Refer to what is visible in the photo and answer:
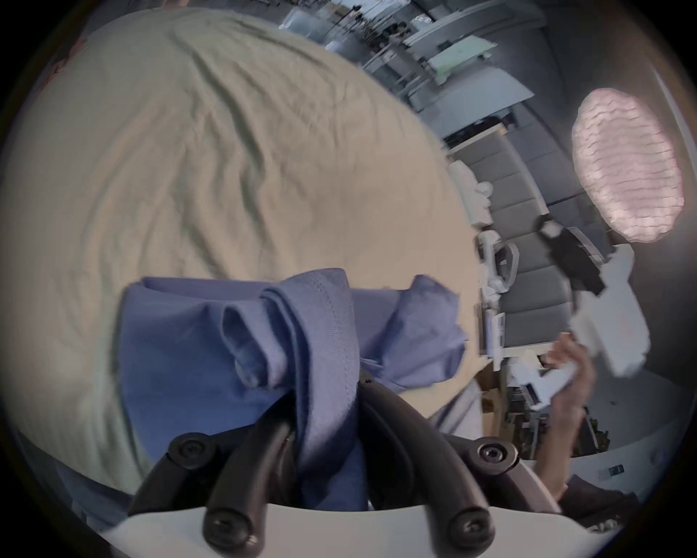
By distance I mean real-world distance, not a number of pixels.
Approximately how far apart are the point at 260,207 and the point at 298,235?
1.90 inches

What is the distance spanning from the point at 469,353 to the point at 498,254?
0.508 metres

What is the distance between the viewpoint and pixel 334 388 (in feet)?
0.252

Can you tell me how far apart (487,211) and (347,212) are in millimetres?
879

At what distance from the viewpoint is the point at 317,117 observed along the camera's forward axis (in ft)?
0.882

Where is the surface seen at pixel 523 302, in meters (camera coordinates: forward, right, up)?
(0.659, 0.733, -0.093)

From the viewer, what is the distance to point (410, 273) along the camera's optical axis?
326 millimetres

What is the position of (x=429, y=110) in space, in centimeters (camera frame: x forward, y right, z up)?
(245.6, 131.9, 276.7)

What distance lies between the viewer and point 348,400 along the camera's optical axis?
0.258ft

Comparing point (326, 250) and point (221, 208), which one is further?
point (326, 250)

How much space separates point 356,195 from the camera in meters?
0.280

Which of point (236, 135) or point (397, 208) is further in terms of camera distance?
point (397, 208)

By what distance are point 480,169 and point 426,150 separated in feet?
1.697

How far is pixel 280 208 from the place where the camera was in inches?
7.68

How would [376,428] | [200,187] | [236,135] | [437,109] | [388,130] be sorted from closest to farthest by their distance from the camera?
[376,428]
[200,187]
[236,135]
[388,130]
[437,109]

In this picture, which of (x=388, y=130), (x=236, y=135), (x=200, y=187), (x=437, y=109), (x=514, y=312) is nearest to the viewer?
(x=200, y=187)

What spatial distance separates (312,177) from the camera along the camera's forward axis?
0.765 feet

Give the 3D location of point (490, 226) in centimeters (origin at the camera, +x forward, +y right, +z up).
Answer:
(81.8, 68.0, 25.8)

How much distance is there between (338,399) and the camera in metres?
0.076

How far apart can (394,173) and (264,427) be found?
1.435 feet

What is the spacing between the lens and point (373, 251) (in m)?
0.275

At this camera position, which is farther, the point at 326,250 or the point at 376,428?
the point at 326,250
